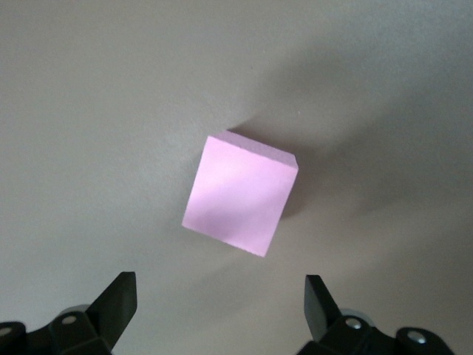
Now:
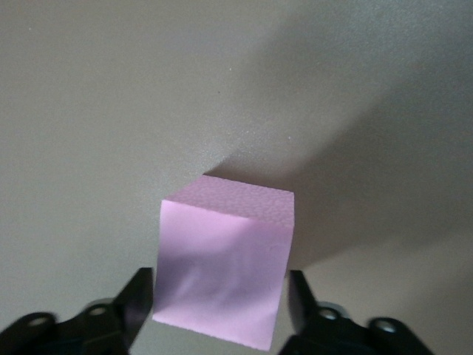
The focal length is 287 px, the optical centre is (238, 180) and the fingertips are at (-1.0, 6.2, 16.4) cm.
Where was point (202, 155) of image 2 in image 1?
[228, 115]
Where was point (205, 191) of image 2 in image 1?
[233, 139]
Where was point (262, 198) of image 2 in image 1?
[274, 152]
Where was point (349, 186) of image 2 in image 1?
[336, 157]
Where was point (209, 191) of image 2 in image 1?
[236, 140]
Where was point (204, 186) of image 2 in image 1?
[231, 137]
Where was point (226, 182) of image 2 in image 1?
[245, 138]
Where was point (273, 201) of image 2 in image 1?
[282, 155]
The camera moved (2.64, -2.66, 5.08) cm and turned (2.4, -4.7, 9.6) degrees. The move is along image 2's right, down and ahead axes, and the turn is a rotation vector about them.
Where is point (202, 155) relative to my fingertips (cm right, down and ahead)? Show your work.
Match in image 1: (228, 115)
Lens distortion: small
Without the rotation = (228, 115) rotated by (-2.4, 4.7, -9.6) degrees = (242, 128)
Parallax in x = 242 - 202 = 40 px
Pixels from centre = 242 - 238 = 4 px
Depth = (focal length * move right - pixels from centre * move ahead) / parallax = (287 * 2.64 - 4 * 5.08) / 40 = (757.68 - 20.32) / 40 = 737.36 / 40 = 18.4 cm
Right of the camera = (x - centre x) * depth / focal length = (202 - 238) * 18.4 / 287 = -2.3 cm
Down from the camera = (y - centre y) * depth / focal length = (155 - 180) * 18.4 / 287 = -1.6 cm
From the fingertips = (right, down, depth) - fingertips = (-2.3, -1.6, 18.4) - (-1.0, 6.2, 16.4) = (-1.3, -7.8, 2.0) cm
Would the fingertips close on that exact spot? no
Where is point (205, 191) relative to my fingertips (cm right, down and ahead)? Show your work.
Match in image 1: (233, 139)
Lens distortion: small
Without the rotation = (233, 139) rotated by (-2.4, 4.7, -9.6) degrees = (251, 151)
Parallax in x = 251 - 205 = 46 px
Pixels from centre = 251 - 238 = 13 px
Depth = (focal length * move right - pixels from centre * move ahead) / parallax = (287 * 2.64 - 13 * 5.08) / 46 = (757.68 - 66.04) / 46 = 691.64 / 46 = 15.0 cm
Right of the camera = (x - centre x) * depth / focal length = (205 - 238) * 15.0 / 287 = -1.7 cm
Down from the camera = (y - centre y) * depth / focal length = (191 - 180) * 15.0 / 287 = 0.6 cm
From the fingertips = (right, down, depth) - fingertips = (-1.7, 0.6, 15.0) - (-1.0, 6.2, 16.4) = (-0.7, -5.6, -1.4) cm
Would the fingertips close on that exact spot? no
